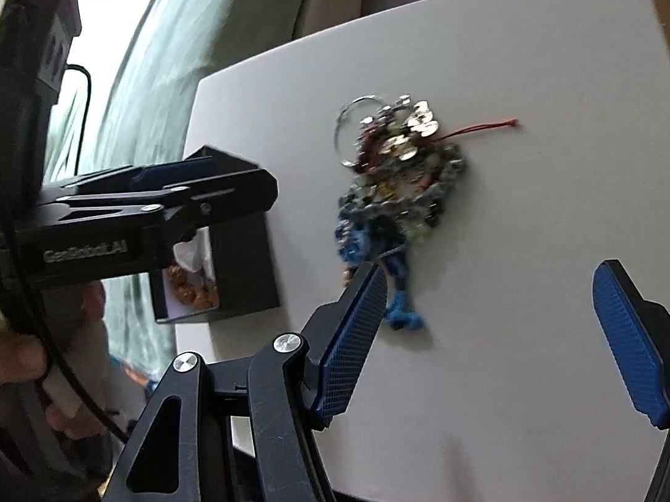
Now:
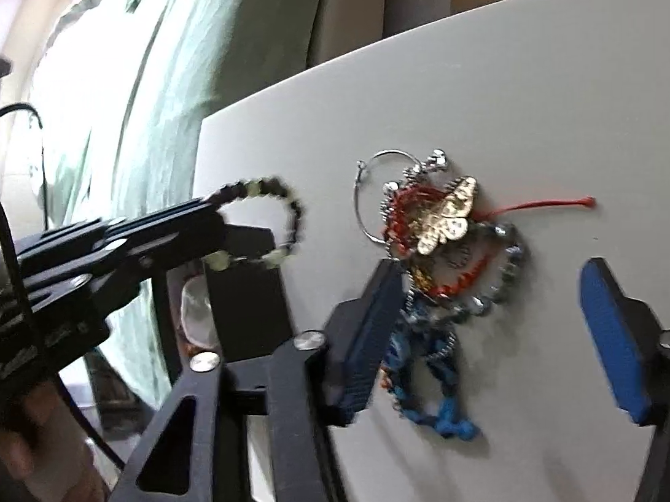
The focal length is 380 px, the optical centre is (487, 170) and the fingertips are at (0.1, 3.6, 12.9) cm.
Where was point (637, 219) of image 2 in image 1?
[553, 140]
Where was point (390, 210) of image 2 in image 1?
[364, 140]
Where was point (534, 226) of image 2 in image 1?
[473, 143]
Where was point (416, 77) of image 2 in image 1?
[388, 44]
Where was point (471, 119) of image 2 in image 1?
[431, 73]
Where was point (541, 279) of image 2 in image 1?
[480, 189]
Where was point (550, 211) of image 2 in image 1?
[486, 132]
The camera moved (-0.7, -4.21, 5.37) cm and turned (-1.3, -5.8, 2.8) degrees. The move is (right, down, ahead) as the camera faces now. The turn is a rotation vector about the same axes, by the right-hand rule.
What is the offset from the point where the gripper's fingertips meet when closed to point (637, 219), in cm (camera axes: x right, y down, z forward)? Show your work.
Same point in image 1: (553, 140)
Lens distortion: small
Without the rotation = (553, 140) rotated by (1.3, 5.8, -2.8) degrees = (592, 126)
Parallax in y = 126 − 219 = -93 px
Pixels from centre = 126 − 170 = -44 px
Depth = (focal length × move down − pixels from centre × move ahead) ÷ parallax = (380 × (-4.21) − (-44) × 5.37) ÷ (-93) = (-1599.8 − (-236.28)) ÷ (-93) = -1363.52 ÷ (-93) = 14.7 cm
Right of the camera ≈ 6.1 cm
Down from the camera ≈ 2.0 cm
Offset = (right, down, depth) − fingertips = (6.1, 2.0, 14.7) − (0.1, 3.6, 12.9) = (6.0, -1.6, 1.8) cm
If I closed now, would that point be between the fingertips? no
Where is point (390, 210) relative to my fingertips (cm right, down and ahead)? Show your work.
Same point in image 1: (364, 140)
Lens distortion: small
Without the rotation = (364, 140) rotated by (1.3, 5.8, -2.8) degrees = (404, 137)
Parallax in y = 137 − 210 = -73 px
Pixels from centre = 137 − 170 = -33 px
Depth = (focal length × move down − pixels from centre × move ahead) ÷ parallax = (380 × (-4.21) − (-33) × 5.37) ÷ (-73) = (-1599.8 − (-177.21)) ÷ (-73) = -1422.59 ÷ (-73) = 19.5 cm
Right of the camera = (x − centre x) × depth ÷ focal length = (390 − 487) × 19.5 ÷ 380 = -5.0 cm
Down from the camera = (y − centre y) × depth ÷ focal length = (210 − 170) × 19.5 ÷ 380 = 2.1 cm
Offset = (right, down, depth) − fingertips = (-5.0, 2.1, 19.5) − (0.1, 3.6, 12.9) = (-5.1, -1.5, 6.6) cm
If I closed now, would that point be between the fingertips? no
